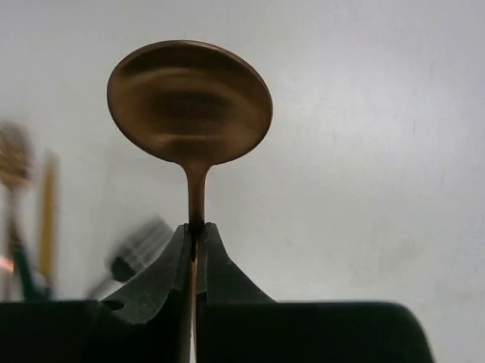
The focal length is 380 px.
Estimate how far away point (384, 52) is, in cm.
28.3
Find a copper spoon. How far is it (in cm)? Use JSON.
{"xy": [186, 100], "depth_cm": 11.2}
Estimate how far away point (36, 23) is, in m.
0.310
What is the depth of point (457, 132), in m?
0.282
